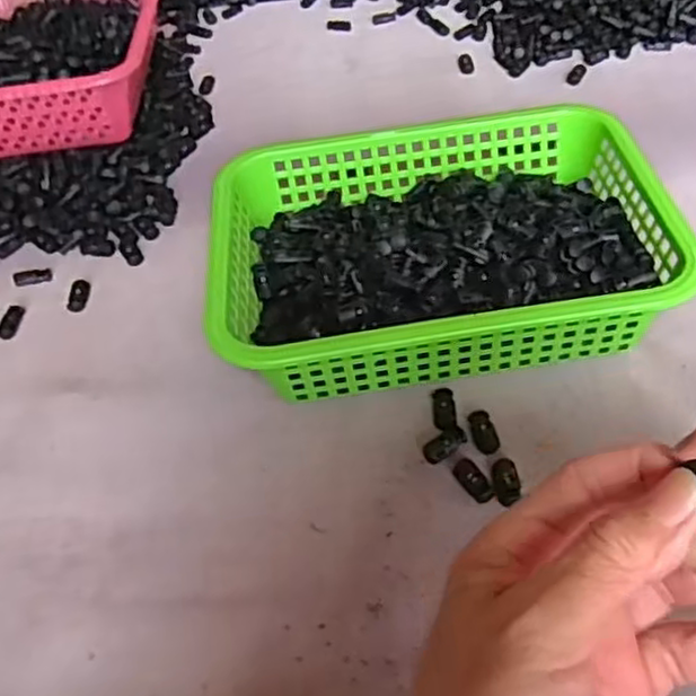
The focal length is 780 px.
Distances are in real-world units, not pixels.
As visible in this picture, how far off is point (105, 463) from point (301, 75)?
0.52m

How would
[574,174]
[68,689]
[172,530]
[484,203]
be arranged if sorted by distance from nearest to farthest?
[68,689], [172,530], [484,203], [574,174]

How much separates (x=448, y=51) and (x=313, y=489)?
0.57 m

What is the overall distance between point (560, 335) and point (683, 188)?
23.7cm

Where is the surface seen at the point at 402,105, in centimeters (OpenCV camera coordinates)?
(5.6, -25.2, 79.3)

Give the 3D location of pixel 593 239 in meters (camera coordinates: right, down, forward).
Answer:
(0.161, -0.071, 0.495)

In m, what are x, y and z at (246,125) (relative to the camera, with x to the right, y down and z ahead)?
(-0.102, -0.225, 0.783)

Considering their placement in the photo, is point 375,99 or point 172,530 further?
point 375,99

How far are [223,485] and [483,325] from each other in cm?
18.5

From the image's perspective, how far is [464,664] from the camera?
19.6 cm

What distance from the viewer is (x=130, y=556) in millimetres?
458

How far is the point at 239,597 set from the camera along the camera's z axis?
436 mm

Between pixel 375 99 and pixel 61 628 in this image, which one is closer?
pixel 61 628

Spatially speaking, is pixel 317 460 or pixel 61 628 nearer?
pixel 61 628

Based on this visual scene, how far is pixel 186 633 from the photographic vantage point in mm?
424

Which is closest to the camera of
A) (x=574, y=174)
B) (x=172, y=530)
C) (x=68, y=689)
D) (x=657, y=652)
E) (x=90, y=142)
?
(x=657, y=652)

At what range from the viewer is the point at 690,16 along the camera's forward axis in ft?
2.60

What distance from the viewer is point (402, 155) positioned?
0.59 m

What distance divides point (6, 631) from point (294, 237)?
29.9 cm

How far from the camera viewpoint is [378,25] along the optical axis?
903mm

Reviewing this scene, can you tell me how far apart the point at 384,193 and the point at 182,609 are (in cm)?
33.2

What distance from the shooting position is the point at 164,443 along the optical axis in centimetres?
51.2

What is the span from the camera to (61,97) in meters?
0.67
